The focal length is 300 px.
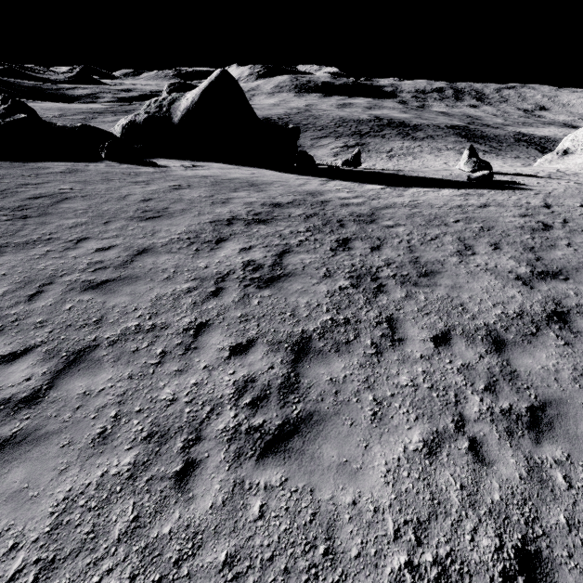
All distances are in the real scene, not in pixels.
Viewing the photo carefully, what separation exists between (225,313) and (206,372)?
163 cm

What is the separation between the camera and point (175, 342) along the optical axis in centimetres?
584

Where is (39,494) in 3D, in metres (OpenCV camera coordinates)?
(-3.13, 2.51, 3.67)

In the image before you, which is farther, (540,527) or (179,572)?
(540,527)

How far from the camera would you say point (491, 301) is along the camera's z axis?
741 centimetres

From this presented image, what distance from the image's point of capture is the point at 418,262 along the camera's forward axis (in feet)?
29.1

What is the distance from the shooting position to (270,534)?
3.45 metres

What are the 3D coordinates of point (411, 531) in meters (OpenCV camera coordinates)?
(1.42, 2.83, 3.53)

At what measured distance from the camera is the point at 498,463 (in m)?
4.21

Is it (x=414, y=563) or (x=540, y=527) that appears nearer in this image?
(x=414, y=563)

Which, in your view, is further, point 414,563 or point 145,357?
point 145,357

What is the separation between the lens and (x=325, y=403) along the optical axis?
489 cm

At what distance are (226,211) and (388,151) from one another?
47.7 meters

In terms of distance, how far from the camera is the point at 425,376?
543 cm

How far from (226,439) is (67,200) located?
11.9 metres

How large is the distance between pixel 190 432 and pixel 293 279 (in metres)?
4.45

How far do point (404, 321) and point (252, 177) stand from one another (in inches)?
523

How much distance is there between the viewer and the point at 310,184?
16.7m

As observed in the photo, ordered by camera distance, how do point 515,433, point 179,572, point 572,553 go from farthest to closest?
1. point 515,433
2. point 572,553
3. point 179,572

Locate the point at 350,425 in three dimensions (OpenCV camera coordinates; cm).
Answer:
(90, 206, 459)

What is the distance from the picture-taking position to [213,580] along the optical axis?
3.11m

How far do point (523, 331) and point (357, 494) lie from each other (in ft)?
17.4

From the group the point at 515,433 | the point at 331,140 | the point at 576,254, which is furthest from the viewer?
the point at 331,140
